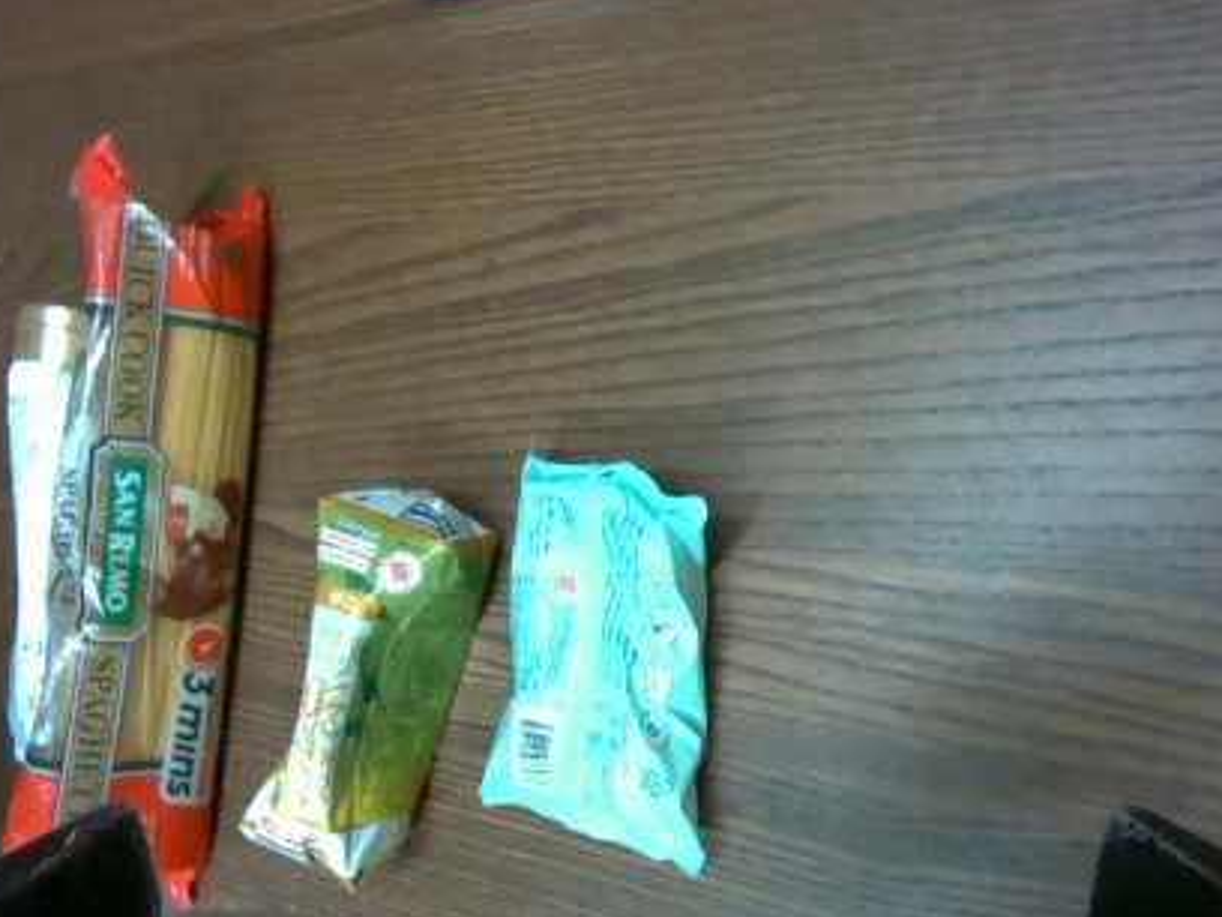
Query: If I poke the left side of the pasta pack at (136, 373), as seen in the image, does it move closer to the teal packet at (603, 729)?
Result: yes
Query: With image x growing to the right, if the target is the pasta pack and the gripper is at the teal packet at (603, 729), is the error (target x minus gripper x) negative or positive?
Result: negative
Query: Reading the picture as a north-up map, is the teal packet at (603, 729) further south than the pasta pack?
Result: yes
